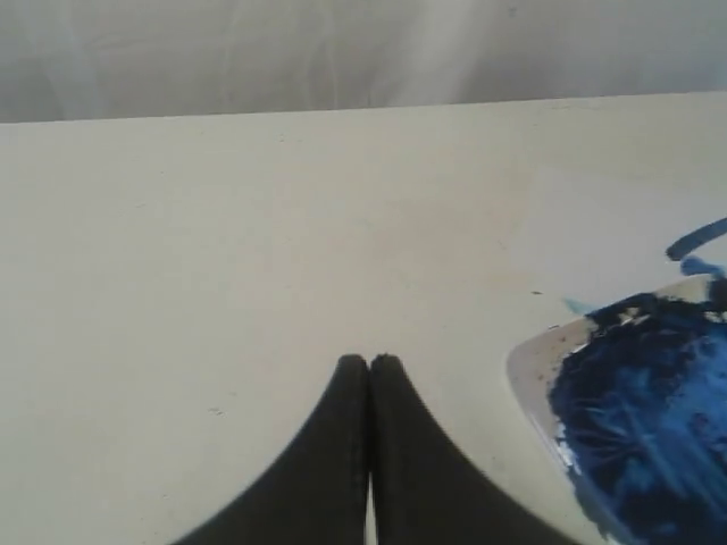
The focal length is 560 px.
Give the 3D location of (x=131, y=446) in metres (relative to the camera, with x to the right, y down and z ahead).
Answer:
(-0.133, 0.115, 0.325)

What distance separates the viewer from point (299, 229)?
0.504 m

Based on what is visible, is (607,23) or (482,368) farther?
(607,23)

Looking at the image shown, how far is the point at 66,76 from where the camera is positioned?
68.1cm

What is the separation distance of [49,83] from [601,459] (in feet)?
2.304

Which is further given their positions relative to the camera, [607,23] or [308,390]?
[607,23]

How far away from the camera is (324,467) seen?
7.5 cm

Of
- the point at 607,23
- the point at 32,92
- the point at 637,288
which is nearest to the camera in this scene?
the point at 637,288

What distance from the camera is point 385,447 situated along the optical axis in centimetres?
8.2

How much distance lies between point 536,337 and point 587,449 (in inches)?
3.02

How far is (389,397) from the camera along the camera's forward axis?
9.6cm

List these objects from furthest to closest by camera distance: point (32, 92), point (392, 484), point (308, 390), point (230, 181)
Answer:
point (32, 92) → point (230, 181) → point (308, 390) → point (392, 484)

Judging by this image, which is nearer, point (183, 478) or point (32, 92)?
point (183, 478)

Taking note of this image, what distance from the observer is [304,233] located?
1.640ft

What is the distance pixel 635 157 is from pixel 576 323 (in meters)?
0.336

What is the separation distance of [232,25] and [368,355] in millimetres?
485

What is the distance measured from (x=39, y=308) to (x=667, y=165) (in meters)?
0.633

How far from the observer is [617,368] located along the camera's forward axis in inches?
14.87

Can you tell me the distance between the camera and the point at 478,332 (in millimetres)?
409

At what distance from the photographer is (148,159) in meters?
0.597

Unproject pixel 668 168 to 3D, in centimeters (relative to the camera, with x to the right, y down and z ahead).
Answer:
(34.1, -8.7, 62.7)

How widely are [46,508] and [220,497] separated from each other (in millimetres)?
90

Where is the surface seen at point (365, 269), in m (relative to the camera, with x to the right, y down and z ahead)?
(0.003, 0.019, 0.462)
